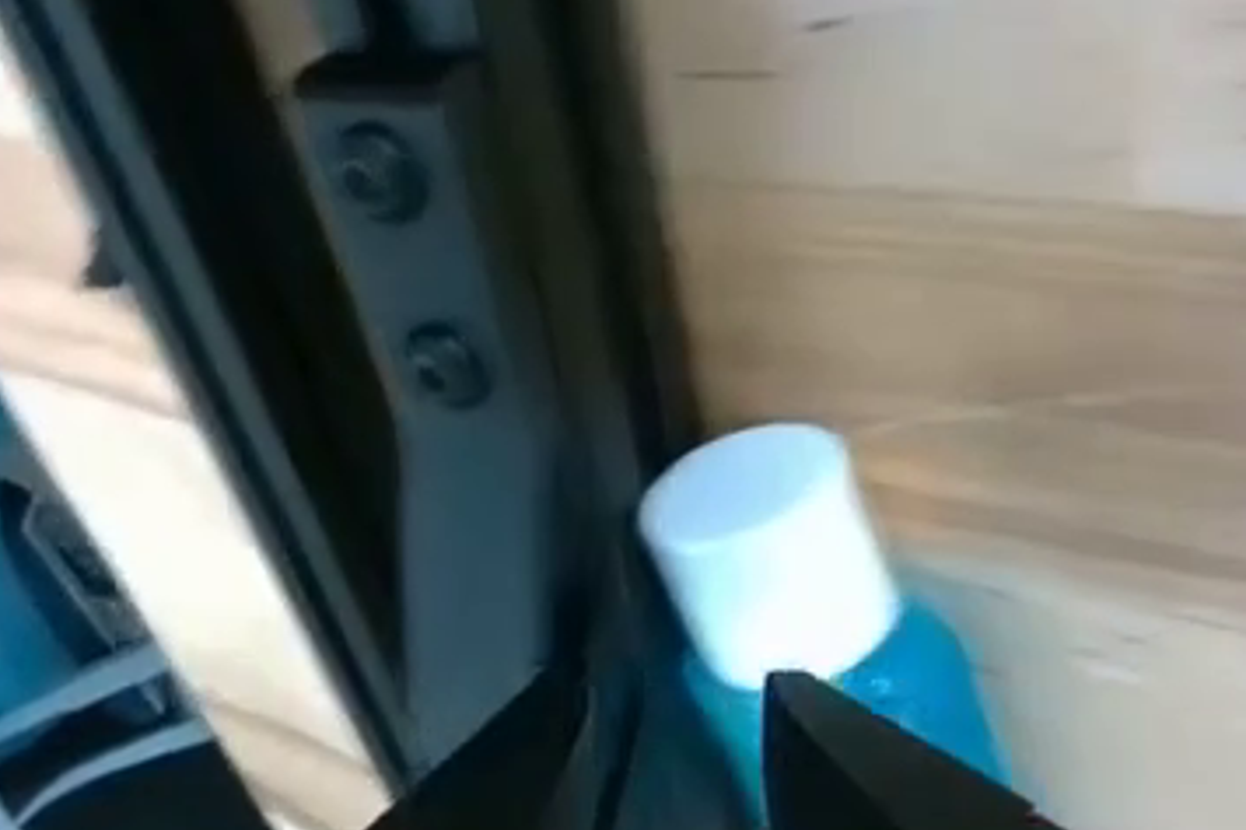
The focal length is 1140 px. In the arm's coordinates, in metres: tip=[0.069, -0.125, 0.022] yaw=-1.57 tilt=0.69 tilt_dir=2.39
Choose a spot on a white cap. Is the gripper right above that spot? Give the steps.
White cap: pixel (754, 509)
Where the gripper would land: (728, 627)
Offset right in the picture ≈ -0.001 m
Offset up in the picture ≈ 0.012 m
Picture right, in the arm's axes = (cos(yaw), sin(yaw)) = (cos(-1.57), sin(-1.57)) = (0.001, -1.000)
Picture up, in the arm's axes = (-sin(yaw), cos(yaw)) = (1.000, 0.001)
Move = offset right × picture right + offset up × picture up = -0.001 × (0.001, -1.000) + 0.012 × (1.000, 0.001) = (0.012, 0.001) m
New position = tip + move = (0.069, -0.125) + (0.012, 0.001) = (0.081, -0.124) m
Length of the move = √(0.012² + 0.001²) = 0.012 m
Lined up (within 0.02 m)? 0.012 < 0.02, so yes
